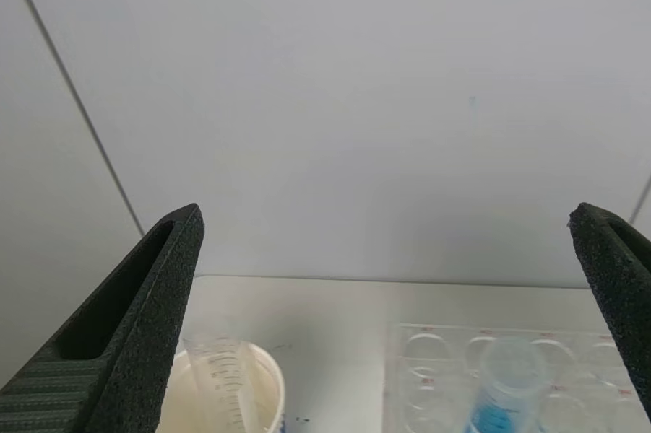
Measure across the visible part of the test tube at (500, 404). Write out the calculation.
True span ~ 3.2 cm
Edge pixels: (476, 399), (535, 412)
Apparent span = sqrt((535 - 476)**2 + (412 - 399)**2) = 60 px
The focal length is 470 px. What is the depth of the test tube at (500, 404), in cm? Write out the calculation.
Depth = focal length * true span / apparent span = 470 * 3.2 / 60 = 25.1 cm
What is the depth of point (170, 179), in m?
0.368
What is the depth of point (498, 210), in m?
0.366
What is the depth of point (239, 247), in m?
0.419
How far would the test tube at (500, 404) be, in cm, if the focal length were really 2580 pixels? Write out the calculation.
Depth = focal length * true span / apparent span = 2580 * 3.2 / 60 = 137.6 cm
